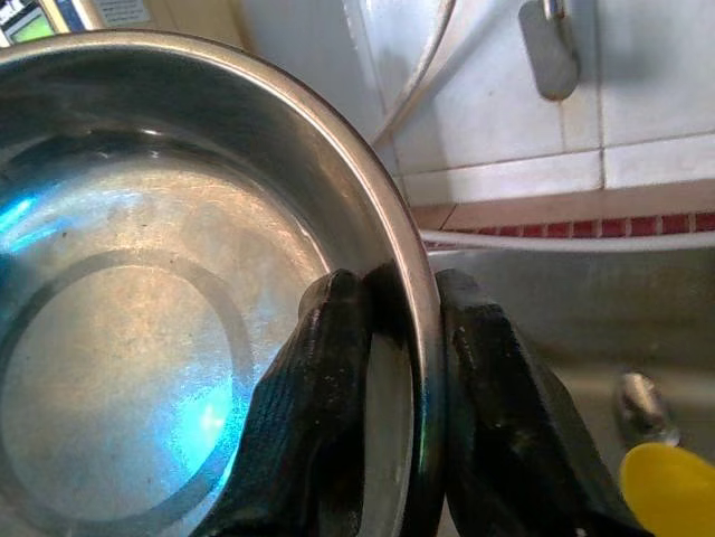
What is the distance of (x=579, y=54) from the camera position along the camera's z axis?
357mm

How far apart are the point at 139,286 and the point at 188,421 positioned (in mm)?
42

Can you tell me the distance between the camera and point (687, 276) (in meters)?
0.314

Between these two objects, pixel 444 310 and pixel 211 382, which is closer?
pixel 444 310

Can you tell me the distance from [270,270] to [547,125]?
0.352 meters

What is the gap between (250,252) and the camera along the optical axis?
12.6 cm

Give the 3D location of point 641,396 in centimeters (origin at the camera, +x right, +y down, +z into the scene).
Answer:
(22.1, 10.4, 34.7)

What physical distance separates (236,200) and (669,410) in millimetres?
374

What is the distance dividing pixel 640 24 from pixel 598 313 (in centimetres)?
21.9

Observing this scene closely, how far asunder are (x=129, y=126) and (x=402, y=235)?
9.2cm

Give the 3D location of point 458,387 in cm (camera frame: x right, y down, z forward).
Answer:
(1.5, 1.8, 6.7)

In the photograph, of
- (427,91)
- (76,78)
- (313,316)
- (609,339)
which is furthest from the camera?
(427,91)

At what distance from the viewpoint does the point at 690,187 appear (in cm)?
35.6

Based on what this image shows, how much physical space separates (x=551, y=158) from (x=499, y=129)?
53 millimetres

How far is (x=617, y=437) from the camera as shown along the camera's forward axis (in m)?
0.349

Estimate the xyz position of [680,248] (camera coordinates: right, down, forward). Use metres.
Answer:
(0.222, -0.009, 0.307)

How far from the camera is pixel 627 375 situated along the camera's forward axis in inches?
14.33

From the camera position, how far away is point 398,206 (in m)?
0.084

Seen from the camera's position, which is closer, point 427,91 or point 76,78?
point 76,78

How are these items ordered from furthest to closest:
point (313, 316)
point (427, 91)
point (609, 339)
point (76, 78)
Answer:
point (427, 91), point (609, 339), point (76, 78), point (313, 316)

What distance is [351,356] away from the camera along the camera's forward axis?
0.220 feet

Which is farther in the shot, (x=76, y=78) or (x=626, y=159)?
(x=626, y=159)

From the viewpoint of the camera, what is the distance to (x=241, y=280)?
0.412ft
